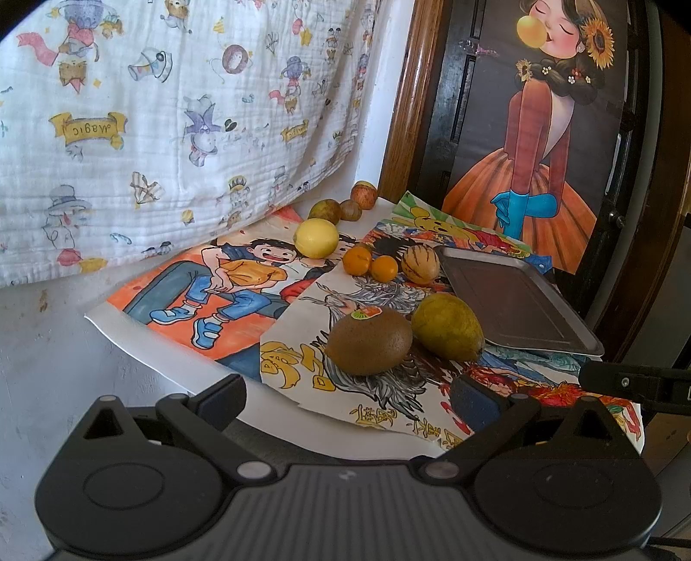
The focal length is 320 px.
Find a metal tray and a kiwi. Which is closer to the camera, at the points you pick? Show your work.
Metal tray: at (519, 310), depth ~ 40.1 cm
Kiwi: at (363, 347), depth ~ 21.7 cm
Comparison: 21.7 < 40.1
Closer: kiwi
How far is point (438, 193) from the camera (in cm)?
99.2
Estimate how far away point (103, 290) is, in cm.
23.8
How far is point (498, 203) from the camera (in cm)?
95.9
